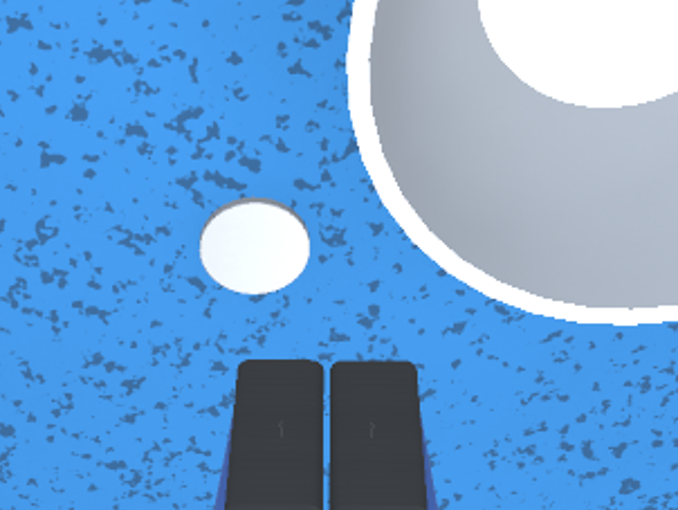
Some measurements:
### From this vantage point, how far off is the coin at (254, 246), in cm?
approx. 23.4 cm

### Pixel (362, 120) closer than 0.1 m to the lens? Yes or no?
no

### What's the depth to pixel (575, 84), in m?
approx. 0.218 m

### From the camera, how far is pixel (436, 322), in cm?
approx. 24.9 cm

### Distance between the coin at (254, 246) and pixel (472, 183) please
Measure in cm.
approx. 4.5 cm

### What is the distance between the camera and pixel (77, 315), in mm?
approx. 243 mm

